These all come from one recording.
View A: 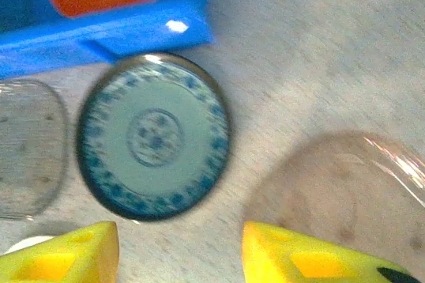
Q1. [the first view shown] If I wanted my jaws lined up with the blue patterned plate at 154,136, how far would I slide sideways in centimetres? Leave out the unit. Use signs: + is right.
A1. -2.1

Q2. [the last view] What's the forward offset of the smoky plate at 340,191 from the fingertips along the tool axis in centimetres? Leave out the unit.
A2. 12.2

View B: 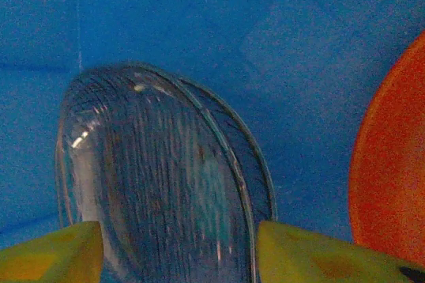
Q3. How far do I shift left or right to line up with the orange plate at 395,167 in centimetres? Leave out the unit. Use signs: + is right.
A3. 7.4

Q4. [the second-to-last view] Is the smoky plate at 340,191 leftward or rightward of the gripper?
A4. right

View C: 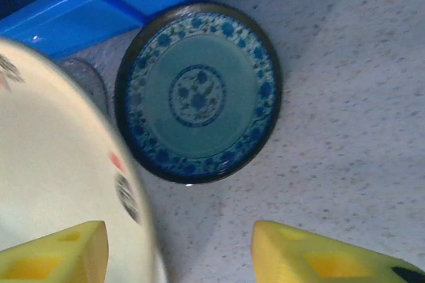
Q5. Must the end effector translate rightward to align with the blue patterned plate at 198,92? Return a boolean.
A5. True

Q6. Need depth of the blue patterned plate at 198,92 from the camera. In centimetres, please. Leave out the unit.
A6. 26.6

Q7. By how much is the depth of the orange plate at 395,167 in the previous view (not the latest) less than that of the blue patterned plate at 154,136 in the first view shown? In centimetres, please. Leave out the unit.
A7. 18.2

